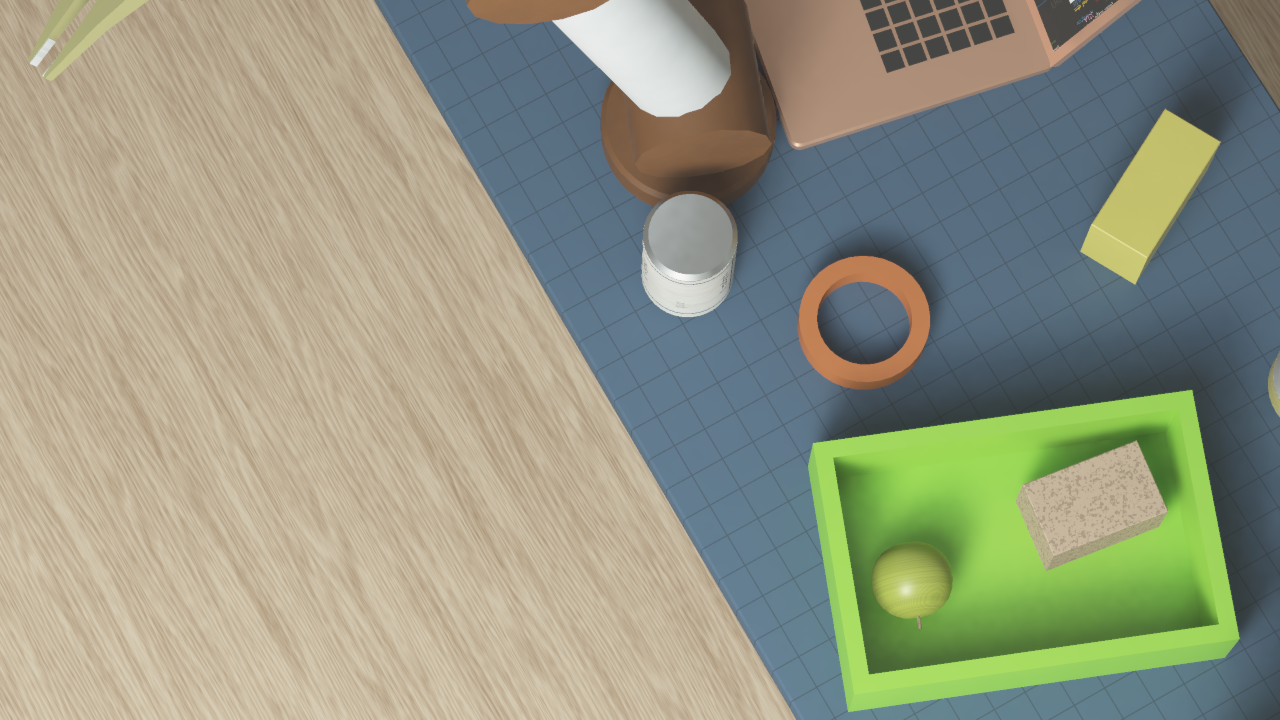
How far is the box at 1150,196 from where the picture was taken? 3.13 meters.
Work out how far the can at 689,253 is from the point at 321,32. 1.00 meters.
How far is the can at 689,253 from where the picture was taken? 3.08 meters.
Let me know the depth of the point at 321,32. 3.98 meters.
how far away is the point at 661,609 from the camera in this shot 3.83 meters.
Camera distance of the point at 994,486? 3.14 meters.
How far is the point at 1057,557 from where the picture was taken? 3.08 meters.
